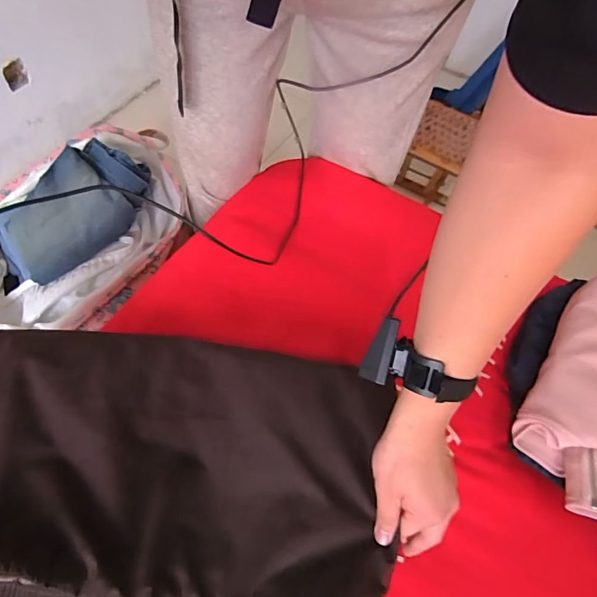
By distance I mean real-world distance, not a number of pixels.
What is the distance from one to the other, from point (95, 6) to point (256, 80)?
50.24 inches

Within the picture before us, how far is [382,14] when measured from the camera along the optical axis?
542mm

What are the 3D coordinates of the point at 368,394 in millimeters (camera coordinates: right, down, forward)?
(82, 119, 496)

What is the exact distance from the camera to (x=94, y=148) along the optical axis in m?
0.74

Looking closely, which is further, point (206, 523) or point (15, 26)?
point (15, 26)

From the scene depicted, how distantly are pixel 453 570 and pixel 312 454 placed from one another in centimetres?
24.0

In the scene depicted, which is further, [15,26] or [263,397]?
[15,26]

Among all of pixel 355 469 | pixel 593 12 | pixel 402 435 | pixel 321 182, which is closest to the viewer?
pixel 593 12

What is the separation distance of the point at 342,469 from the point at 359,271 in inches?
13.69

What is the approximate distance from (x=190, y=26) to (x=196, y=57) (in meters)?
0.04

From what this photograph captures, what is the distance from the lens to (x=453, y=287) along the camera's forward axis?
35.7cm

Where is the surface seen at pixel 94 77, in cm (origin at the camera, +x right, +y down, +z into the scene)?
(-76.5, -81.4, 144.5)

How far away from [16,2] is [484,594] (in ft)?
5.79

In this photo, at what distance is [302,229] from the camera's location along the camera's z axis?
0.74 metres

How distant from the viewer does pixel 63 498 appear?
37.1 cm

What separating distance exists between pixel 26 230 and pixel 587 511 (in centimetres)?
95.4

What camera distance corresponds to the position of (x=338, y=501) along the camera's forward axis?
42.6 cm

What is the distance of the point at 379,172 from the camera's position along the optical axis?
0.77m

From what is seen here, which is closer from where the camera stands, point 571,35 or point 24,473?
point 571,35

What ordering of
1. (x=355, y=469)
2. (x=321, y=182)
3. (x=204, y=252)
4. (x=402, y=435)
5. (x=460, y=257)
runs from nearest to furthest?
(x=460, y=257) < (x=402, y=435) < (x=355, y=469) < (x=204, y=252) < (x=321, y=182)

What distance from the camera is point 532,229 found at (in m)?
0.32

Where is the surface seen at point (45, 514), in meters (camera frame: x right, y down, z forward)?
(-0.257, 0.220, 0.357)

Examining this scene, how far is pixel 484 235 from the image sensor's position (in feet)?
1.10
